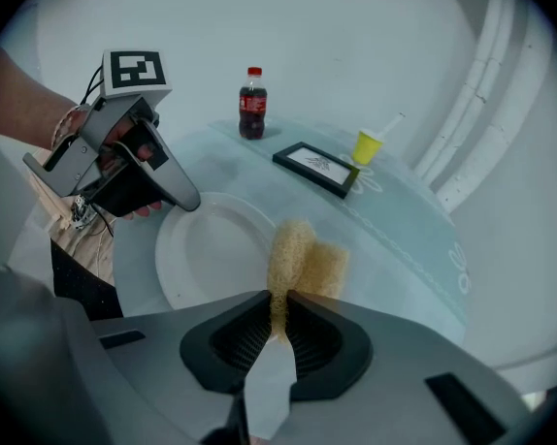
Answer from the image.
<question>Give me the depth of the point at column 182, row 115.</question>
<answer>441 mm.</answer>
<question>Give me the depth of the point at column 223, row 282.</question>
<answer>129 mm.</answer>
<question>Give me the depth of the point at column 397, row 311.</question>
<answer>131 mm.</answer>
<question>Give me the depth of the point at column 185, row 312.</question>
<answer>66 mm.</answer>
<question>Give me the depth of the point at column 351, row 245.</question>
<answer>181 mm.</answer>
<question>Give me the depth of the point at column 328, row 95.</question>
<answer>536 mm.</answer>
